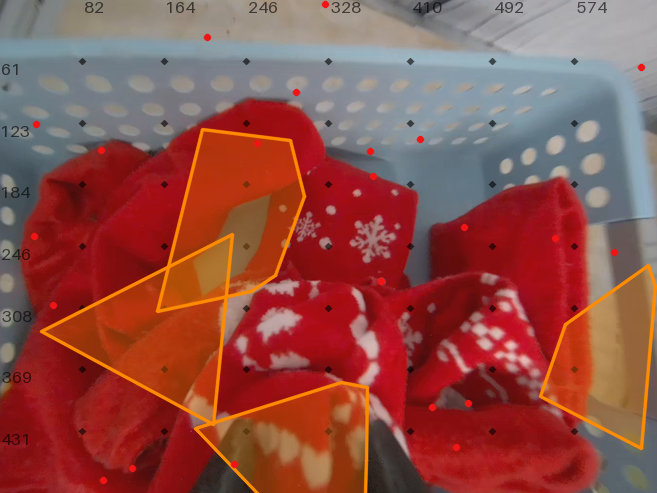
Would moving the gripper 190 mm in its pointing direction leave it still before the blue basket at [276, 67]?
nope
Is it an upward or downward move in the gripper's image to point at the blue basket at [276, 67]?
In my own camera frame, to point at the blue basket at [276, 67] I have to go up.
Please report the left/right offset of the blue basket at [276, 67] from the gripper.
The left/right gap between the gripper fingers and the blue basket at [276, 67] measures 9 mm left.
